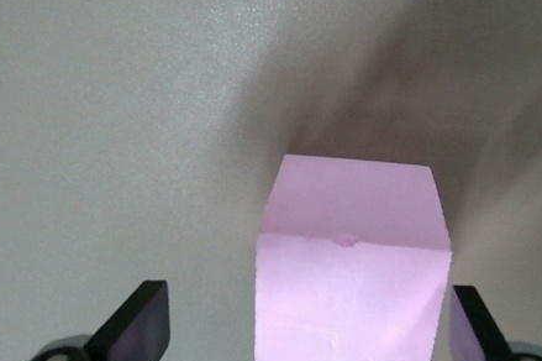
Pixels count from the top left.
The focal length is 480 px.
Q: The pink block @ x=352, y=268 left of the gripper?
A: nope
